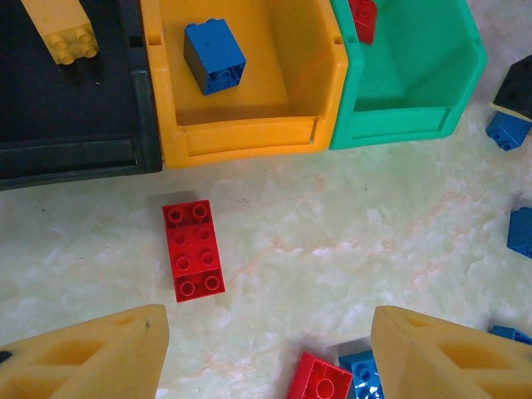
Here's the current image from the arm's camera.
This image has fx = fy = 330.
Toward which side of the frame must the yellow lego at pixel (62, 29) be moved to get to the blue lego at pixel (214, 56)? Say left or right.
right

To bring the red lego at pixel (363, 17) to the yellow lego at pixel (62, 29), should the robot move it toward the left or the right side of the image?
left

